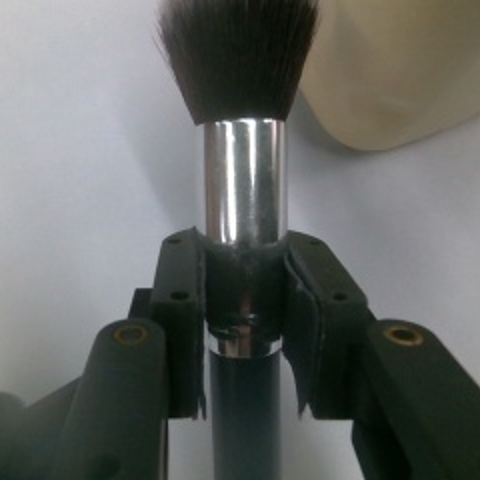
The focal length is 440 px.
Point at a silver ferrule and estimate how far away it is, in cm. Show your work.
Position in the image: (245, 175)
Opposite edges: (242, 119), (242, 247)
Apparent size = 247 - 119 = 128 px
Real size: about 2.4 cm
Distance from the camera = focal length * real size / apparent size = 440 * 2.4 / 128 = 8.2 cm
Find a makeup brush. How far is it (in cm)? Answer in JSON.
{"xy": [235, 41], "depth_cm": 7.9}
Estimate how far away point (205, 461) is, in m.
0.13
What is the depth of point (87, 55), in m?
0.17
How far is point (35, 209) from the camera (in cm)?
16.0
